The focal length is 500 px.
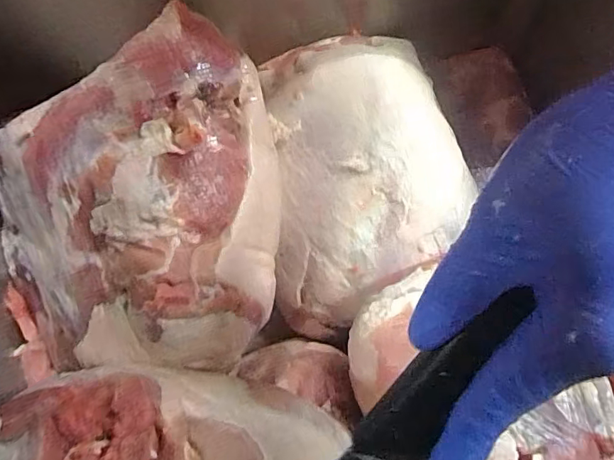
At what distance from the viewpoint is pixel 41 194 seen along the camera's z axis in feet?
1.38

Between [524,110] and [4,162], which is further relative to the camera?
[524,110]

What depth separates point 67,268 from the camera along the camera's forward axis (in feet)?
1.37

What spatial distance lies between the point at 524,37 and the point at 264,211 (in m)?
0.45

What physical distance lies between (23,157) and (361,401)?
347 mm

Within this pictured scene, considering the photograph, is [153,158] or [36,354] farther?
[36,354]

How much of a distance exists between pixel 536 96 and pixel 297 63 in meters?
0.32

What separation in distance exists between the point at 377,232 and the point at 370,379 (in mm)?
135

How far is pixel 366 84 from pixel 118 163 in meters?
0.25

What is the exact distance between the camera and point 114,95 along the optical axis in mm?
376

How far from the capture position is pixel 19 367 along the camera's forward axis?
0.49 meters

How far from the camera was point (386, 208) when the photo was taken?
46.1cm

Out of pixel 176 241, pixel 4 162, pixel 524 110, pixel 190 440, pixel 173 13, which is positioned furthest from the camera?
pixel 524 110

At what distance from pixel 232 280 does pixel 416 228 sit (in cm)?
18.6

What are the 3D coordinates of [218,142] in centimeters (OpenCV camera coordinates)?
(-6.5, -6.5, 37.7)

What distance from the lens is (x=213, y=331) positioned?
0.35 meters

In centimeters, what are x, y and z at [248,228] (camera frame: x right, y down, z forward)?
(-4.3, -0.1, 38.2)

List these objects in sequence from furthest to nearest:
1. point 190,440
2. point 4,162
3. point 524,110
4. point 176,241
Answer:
point 524,110 → point 4,162 → point 176,241 → point 190,440

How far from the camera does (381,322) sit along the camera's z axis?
0.41m

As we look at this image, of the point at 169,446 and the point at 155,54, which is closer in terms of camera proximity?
the point at 169,446

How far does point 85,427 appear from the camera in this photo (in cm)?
31.9

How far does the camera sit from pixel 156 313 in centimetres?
34.4

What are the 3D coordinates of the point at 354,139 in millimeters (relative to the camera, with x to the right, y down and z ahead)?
(46, -87, 475)
